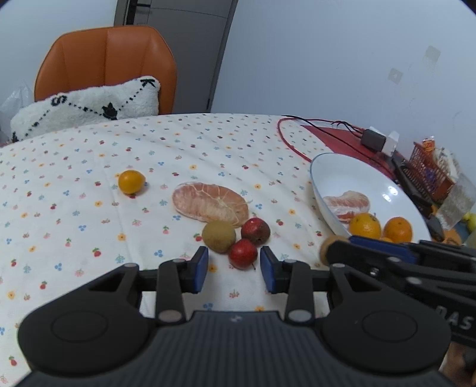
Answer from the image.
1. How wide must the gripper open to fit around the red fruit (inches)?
0.9 in.
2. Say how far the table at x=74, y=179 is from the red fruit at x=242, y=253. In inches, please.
7.8 in.
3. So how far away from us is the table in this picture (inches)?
7.8 in.
